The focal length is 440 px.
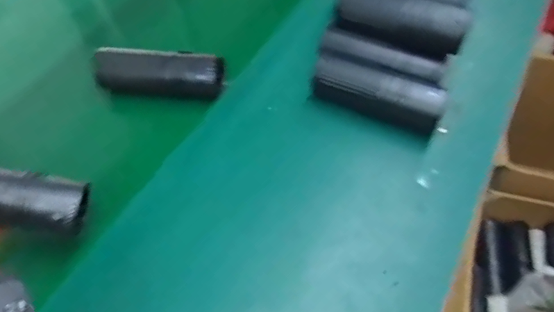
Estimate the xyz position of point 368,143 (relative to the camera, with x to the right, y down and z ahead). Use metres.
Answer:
(0.108, -0.015, 0.515)

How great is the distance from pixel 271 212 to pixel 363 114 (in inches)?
6.53

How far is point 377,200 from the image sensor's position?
48.8 cm

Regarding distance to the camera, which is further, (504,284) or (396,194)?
(504,284)

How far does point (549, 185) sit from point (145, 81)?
2.707 feet

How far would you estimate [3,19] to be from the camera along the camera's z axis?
155.3cm

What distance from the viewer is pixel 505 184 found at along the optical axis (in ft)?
3.114

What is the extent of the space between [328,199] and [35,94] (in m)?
1.546

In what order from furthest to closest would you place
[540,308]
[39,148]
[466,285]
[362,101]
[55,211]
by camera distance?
[39,148] → [466,285] → [540,308] → [362,101] → [55,211]

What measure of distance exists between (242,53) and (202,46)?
13.1 centimetres

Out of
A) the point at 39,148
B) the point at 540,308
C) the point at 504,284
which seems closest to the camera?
the point at 540,308

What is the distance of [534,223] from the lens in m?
0.941

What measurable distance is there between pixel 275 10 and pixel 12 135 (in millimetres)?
1121

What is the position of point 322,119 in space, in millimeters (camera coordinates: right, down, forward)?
(56, -44, 540)

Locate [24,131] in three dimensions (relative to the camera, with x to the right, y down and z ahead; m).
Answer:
(-0.948, -0.091, 1.708)

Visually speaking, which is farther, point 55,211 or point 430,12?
point 430,12

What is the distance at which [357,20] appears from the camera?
1.897ft

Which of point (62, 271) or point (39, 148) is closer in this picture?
point (62, 271)

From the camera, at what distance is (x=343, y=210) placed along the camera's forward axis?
1.597 feet

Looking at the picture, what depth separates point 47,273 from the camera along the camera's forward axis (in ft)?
1.526

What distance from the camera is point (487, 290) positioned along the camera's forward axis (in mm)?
884

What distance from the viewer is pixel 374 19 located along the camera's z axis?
56.3 cm

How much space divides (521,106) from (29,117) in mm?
1724
